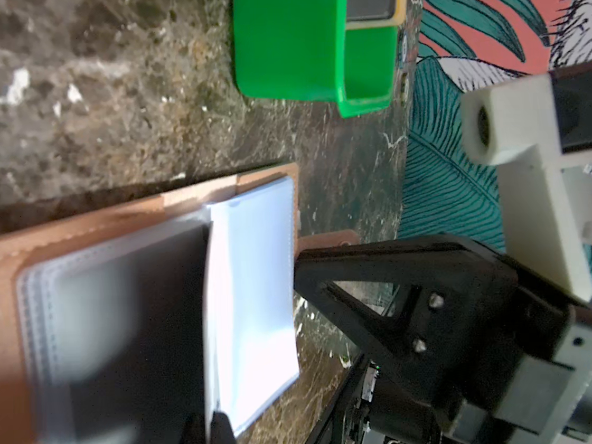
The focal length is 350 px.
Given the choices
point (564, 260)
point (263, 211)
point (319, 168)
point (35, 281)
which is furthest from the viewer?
point (319, 168)

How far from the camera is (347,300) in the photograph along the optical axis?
198 millimetres

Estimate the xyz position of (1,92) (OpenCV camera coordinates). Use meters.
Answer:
(-0.055, -0.023, 0.056)

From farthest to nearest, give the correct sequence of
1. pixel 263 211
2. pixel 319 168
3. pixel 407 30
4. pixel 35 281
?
1. pixel 407 30
2. pixel 319 168
3. pixel 263 211
4. pixel 35 281

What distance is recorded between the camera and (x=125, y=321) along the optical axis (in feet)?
0.258

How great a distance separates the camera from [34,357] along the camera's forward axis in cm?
5.7

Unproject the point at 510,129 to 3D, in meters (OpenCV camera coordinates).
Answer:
(0.081, -0.034, 0.168)

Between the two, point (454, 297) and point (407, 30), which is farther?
point (407, 30)

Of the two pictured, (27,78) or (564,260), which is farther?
(564,260)

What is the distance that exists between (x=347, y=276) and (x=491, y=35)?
589 mm

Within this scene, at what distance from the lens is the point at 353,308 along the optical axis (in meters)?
0.197

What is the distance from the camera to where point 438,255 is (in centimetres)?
18.2

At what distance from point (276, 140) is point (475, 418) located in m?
0.134

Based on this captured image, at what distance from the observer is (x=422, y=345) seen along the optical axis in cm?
18.2

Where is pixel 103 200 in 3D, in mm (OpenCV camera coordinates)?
(-48, -5, 81)

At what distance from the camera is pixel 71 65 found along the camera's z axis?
0.069 meters

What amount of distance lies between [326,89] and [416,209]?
60.4 centimetres

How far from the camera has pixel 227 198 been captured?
0.413ft

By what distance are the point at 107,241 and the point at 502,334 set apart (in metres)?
0.156

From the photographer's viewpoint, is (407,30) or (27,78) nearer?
(27,78)

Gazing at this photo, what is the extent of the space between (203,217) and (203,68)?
46mm

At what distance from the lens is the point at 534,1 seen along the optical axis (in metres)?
0.613

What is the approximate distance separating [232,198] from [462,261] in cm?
10.6
